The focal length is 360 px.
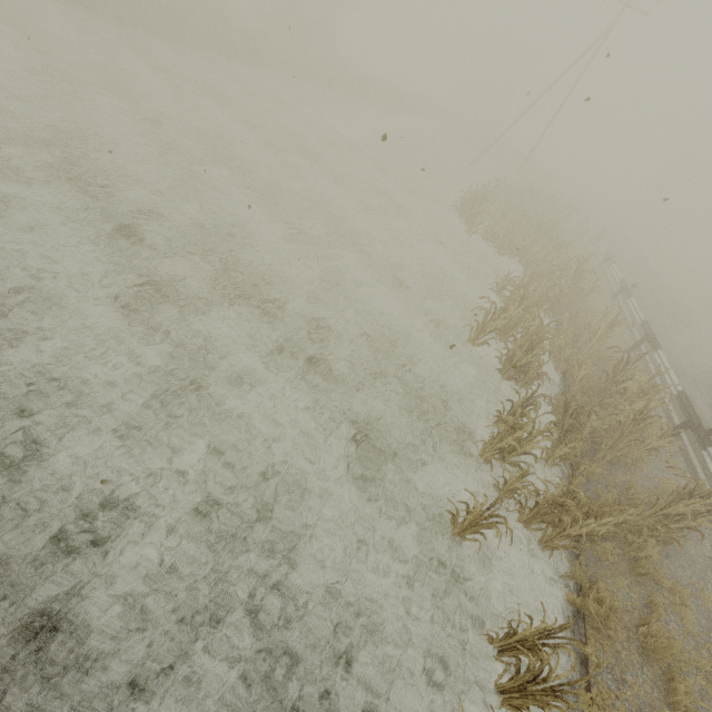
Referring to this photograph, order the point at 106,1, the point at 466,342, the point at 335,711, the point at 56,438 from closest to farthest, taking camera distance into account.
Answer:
the point at 335,711, the point at 56,438, the point at 466,342, the point at 106,1

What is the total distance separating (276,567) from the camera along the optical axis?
4699 mm

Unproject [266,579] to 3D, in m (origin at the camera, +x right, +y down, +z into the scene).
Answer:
(-1.15, 2.86, 4.57)

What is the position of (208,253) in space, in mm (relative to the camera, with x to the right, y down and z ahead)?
(-3649, -2547, 8812)

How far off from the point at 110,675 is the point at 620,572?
7611 mm

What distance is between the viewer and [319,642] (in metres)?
4.34

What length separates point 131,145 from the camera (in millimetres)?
10922

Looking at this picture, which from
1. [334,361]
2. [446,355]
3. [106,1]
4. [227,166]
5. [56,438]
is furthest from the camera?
[106,1]

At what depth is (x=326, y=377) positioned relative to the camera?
750 centimetres

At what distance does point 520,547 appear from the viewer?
645 centimetres

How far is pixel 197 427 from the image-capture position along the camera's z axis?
221 inches

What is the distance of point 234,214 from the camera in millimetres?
10609

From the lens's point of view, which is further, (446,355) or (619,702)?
(446,355)

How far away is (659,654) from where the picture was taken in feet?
17.1

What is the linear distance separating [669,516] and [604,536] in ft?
3.68

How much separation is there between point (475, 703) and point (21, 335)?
8226 mm

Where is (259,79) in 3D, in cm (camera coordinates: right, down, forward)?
(-620, -1780, 2292)

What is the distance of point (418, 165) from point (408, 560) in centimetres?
2520

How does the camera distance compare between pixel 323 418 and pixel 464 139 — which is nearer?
pixel 323 418

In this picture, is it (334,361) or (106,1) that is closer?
(334,361)
